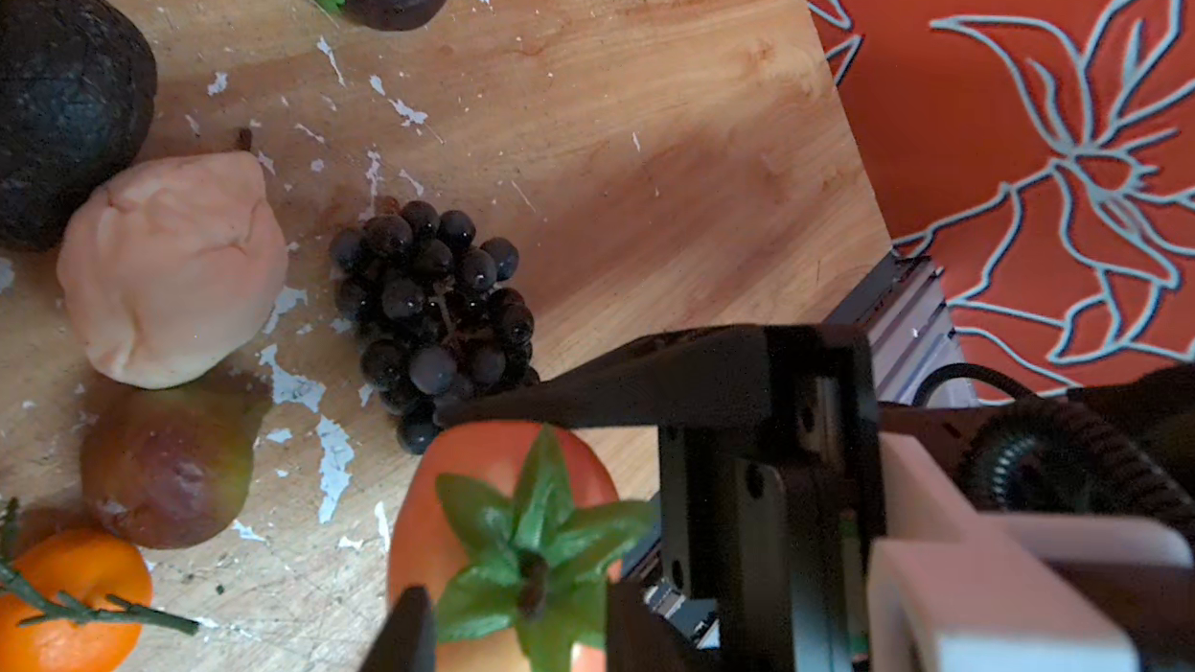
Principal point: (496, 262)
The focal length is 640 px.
> Give me the signed offset of the dark avocado from the camera along each of the axes x right, y down, z forward, in centimeters.
(-13.7, -3.8, 18.6)
